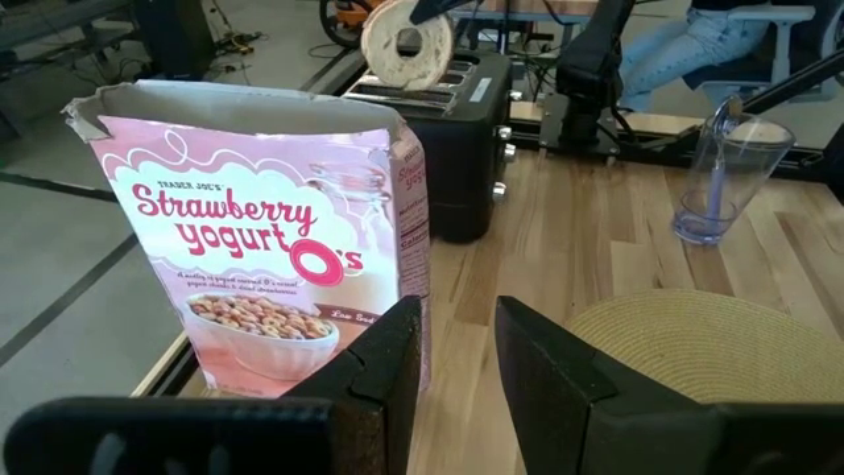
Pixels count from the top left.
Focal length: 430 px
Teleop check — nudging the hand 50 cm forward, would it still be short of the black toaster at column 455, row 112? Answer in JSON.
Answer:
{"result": false}
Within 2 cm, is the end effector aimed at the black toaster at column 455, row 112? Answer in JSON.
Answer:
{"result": false}
